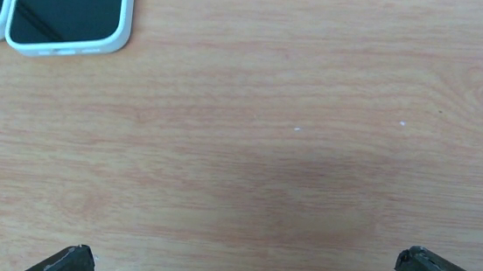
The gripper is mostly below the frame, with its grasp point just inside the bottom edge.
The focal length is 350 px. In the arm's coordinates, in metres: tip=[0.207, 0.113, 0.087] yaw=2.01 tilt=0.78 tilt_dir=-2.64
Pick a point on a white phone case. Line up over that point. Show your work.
White phone case: pixel (111, 44)
Spot straight below the gripper: (255, 264)
Gap right in the picture ~ -0.083 m
Gap up in the picture ~ 0.121 m
Picture right, in the arm's axes = (cos(yaw), sin(yaw)) = (cos(2.01), sin(2.01)) = (-0.425, 0.905)
Picture up, in the arm's axes = (-sin(yaw), cos(yaw)) = (-0.905, -0.425)
Move = gap right * picture right + gap up * picture up = -0.083 * (-0.425, 0.905) + 0.121 * (-0.905, -0.425) = (-0.074, -0.127) m
Goal = tip + move = (0.207, 0.113) + (-0.074, -0.127) = (0.133, -0.014) m
Length of the move = sqrt((-0.074)**2 + (-0.127)**2) = 0.147 m
Lined up before moving (within 0.02 m)? 0.147 >= 0.02, so no
